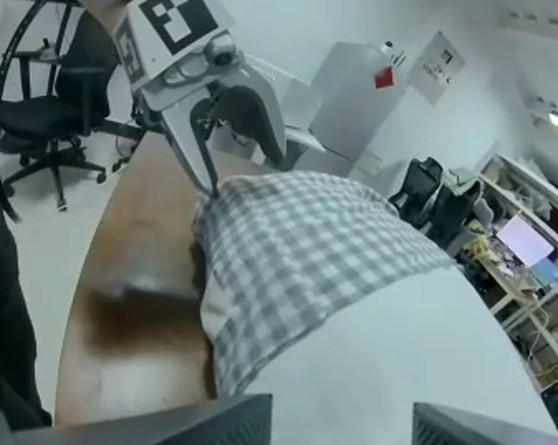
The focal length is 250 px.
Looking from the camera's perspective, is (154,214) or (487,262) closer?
(154,214)

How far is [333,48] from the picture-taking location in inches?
72.29

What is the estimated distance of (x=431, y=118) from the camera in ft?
7.001

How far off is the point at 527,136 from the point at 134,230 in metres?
4.013

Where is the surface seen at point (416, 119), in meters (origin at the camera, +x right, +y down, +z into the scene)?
(1.208, -1.018, 2.128)

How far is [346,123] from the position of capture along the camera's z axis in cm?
182.1

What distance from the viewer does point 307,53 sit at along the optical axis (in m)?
1.857

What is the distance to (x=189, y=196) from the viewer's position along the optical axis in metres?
0.513

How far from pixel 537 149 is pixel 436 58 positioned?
85.31 inches

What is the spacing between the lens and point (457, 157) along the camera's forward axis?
7.886 feet

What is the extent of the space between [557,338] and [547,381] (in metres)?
0.451

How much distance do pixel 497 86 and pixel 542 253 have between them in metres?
1.817

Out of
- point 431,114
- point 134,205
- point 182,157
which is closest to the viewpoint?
point 182,157

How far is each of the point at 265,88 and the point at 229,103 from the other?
40mm

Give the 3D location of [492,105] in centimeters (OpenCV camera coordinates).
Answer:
(214.3, -141.6, 207.1)

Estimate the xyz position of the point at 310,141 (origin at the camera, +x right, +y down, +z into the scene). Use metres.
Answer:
(0.159, -0.448, 1.408)

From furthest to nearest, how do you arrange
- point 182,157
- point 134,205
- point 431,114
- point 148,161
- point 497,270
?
point 431,114
point 497,270
point 148,161
point 134,205
point 182,157

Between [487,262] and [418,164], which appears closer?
[487,262]

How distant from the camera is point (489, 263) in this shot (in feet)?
5.053

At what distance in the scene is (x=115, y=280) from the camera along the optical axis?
0.953 feet

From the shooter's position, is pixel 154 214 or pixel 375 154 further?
pixel 375 154

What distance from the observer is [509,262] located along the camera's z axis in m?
1.692

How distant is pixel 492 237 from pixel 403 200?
102.0 cm
